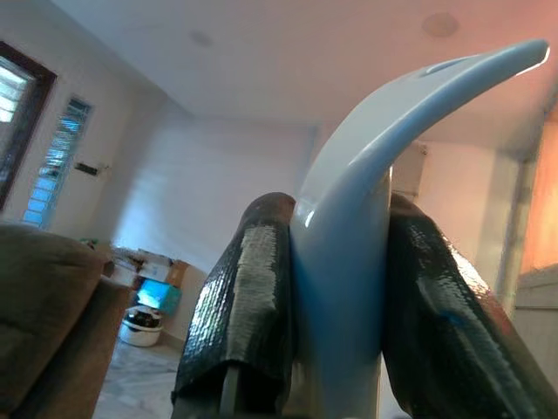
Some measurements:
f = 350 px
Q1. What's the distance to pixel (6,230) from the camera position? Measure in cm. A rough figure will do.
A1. Close to 96cm.

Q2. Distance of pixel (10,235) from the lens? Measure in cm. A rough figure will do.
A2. Pixel (10,235) sits about 93cm away.

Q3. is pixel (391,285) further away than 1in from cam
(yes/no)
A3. yes

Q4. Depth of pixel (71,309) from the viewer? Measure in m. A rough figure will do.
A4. The camera is 0.88m from pixel (71,309).

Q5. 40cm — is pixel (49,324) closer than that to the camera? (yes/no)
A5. no

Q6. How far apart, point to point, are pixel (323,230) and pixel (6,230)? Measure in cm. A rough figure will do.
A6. Estimated: 117cm.

